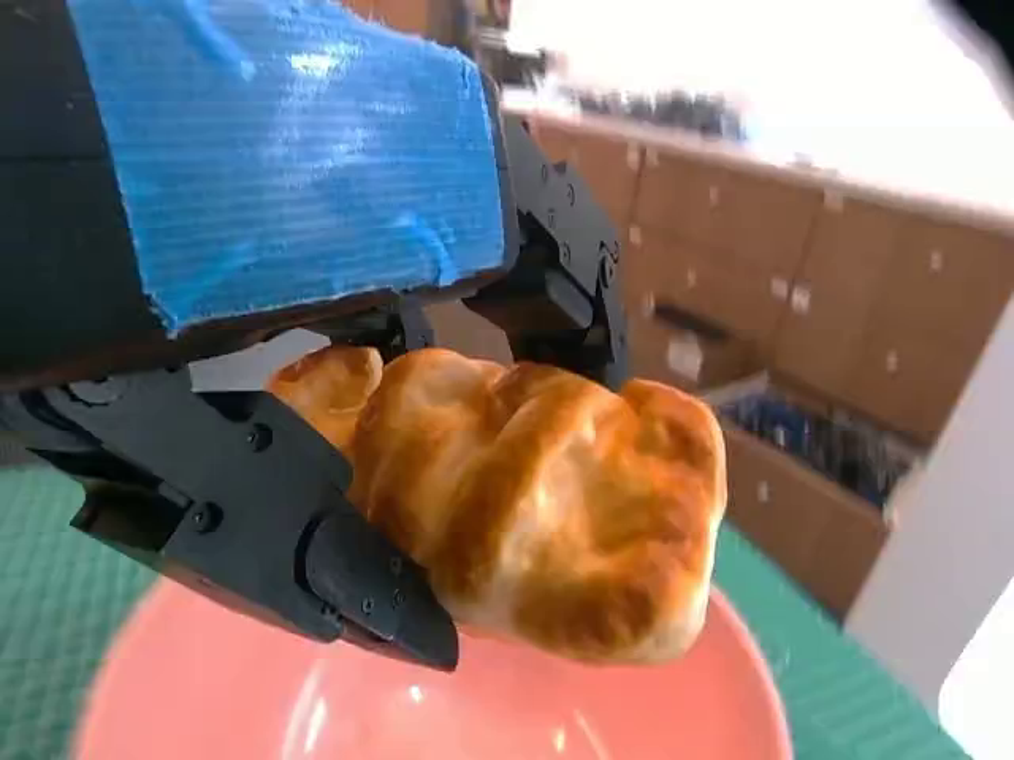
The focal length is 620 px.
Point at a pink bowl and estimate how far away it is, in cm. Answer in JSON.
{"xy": [205, 699], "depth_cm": 19.7}
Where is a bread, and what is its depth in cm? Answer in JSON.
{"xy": [539, 509], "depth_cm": 11.1}
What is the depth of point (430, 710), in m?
0.261
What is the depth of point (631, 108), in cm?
234.7
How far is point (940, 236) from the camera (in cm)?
143.4
